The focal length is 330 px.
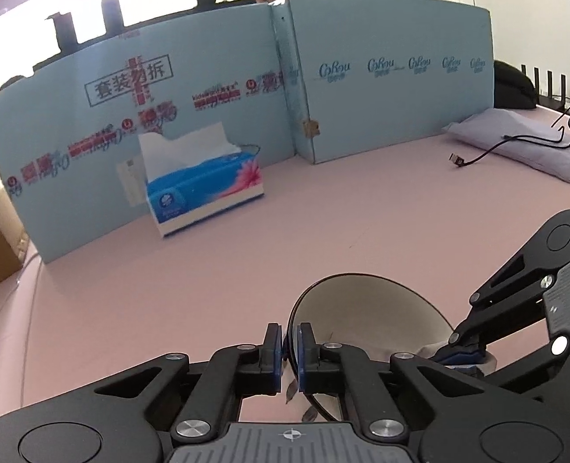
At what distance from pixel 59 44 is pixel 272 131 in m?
0.403

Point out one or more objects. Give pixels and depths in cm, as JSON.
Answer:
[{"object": "blue board", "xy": [380, 106], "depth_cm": 50.9}, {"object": "tissue box", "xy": [204, 185], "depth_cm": 40.6}, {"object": "pink table", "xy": [204, 291], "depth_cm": 31.1}, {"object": "bowl", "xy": [362, 307], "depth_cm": 19.2}]

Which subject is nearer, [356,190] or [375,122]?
[356,190]

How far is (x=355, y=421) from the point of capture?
62 mm

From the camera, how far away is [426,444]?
1.84 inches

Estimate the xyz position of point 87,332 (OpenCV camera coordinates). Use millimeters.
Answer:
(-206, 101, 284)

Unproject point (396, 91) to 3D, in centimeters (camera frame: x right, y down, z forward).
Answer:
(18.8, -24.3, 50.3)

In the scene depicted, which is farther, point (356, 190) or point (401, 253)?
point (356, 190)

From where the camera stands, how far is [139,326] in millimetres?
283

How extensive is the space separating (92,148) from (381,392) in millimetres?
474

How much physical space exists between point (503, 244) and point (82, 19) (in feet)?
2.233

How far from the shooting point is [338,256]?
12.71 inches

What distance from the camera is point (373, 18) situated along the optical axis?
430mm

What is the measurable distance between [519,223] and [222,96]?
444 mm

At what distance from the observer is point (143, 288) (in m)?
0.329

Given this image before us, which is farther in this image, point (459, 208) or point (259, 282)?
point (459, 208)

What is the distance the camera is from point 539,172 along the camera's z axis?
1.345 feet

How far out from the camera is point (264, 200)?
0.448 m
